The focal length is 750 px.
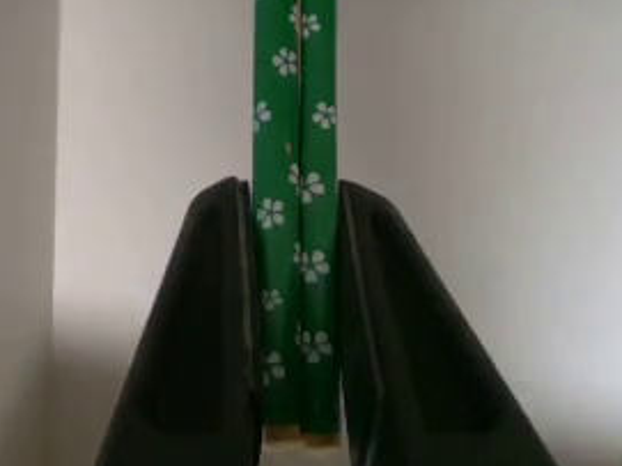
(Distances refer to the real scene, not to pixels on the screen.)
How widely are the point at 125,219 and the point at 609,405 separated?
0.19m

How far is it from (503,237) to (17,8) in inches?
7.05

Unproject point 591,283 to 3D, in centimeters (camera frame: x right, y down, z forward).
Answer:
(9.7, 1.8, 27.2)

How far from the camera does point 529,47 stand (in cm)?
25.2

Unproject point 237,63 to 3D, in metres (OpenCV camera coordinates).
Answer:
(-0.026, -0.059, 0.258)

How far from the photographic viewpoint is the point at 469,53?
25.3cm

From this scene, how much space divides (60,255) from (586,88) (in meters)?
0.20

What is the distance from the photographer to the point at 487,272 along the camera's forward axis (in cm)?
27.4

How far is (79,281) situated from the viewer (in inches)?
11.28

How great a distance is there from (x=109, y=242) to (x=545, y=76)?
165 millimetres

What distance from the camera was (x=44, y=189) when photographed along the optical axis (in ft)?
0.87

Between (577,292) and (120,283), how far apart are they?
6.59 inches

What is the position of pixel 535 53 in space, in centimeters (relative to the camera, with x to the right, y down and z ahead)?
(7.2, -5.8, 25.2)

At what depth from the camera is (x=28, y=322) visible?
26.9 cm

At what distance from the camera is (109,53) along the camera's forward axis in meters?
0.26

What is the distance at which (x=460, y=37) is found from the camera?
252 mm

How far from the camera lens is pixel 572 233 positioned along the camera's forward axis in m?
0.27

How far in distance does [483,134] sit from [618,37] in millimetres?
51
